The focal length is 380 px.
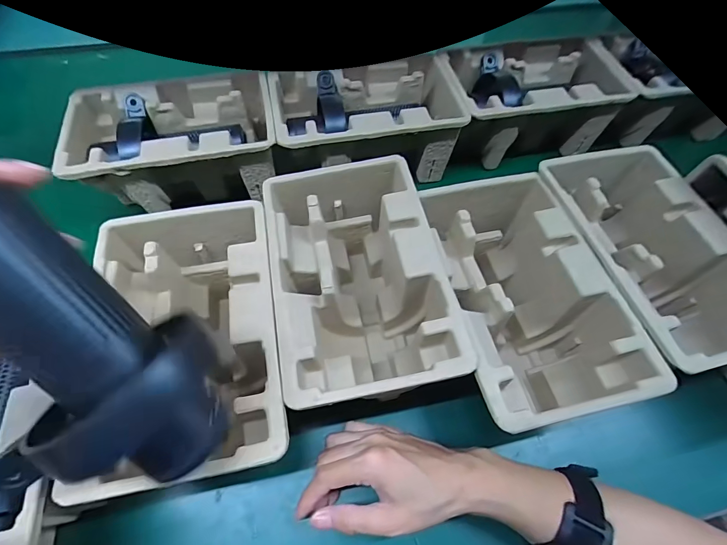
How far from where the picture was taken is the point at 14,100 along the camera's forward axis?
0.669 m

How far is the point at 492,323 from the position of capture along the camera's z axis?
31.8cm

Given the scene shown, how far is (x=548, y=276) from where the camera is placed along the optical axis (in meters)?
0.351

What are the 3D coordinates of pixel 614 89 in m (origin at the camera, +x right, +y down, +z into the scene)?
(0.319, -0.233, 0.482)

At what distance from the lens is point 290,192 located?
0.400 m

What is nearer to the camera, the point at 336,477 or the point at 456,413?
the point at 336,477

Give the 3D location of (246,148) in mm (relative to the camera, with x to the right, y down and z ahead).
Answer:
(-125, -133, 404)

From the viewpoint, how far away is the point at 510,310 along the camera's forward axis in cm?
30.4

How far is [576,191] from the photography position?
15.00 inches

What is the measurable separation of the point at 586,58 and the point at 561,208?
0.331 metres

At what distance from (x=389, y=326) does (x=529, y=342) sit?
0.143 m

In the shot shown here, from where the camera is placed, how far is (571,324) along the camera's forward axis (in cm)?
34.7

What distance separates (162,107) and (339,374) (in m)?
0.374

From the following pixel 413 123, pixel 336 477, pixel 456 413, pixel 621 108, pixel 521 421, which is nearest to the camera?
pixel 521 421

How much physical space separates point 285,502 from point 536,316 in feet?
0.940

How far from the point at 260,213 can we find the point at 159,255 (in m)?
0.093

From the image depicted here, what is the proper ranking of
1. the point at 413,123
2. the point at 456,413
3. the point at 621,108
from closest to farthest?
the point at 456,413, the point at 413,123, the point at 621,108

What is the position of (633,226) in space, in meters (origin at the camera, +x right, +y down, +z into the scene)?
(0.290, -0.049, 0.408)

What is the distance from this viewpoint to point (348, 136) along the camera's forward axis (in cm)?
42.3

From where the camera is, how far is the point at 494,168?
53.9 centimetres

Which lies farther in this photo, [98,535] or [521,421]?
[98,535]

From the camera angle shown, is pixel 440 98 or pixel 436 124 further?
pixel 440 98

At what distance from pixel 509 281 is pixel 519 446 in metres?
0.162
